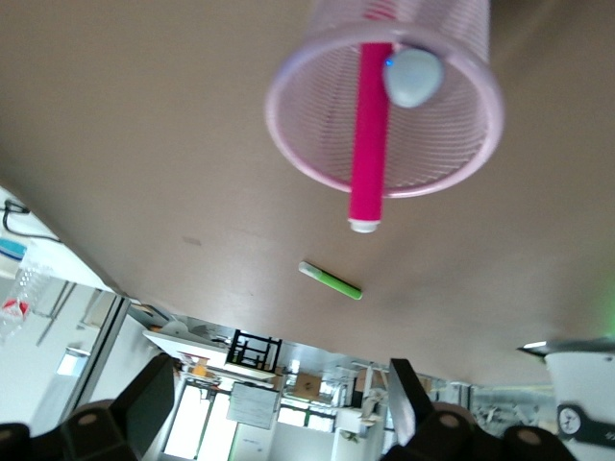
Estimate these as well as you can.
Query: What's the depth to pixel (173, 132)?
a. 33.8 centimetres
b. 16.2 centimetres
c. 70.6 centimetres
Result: a.
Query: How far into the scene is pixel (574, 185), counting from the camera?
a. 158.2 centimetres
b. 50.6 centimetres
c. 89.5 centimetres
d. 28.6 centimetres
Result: d.
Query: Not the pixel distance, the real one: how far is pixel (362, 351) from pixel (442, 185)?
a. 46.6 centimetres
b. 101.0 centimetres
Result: b.
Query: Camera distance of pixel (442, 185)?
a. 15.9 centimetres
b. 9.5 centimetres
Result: a.
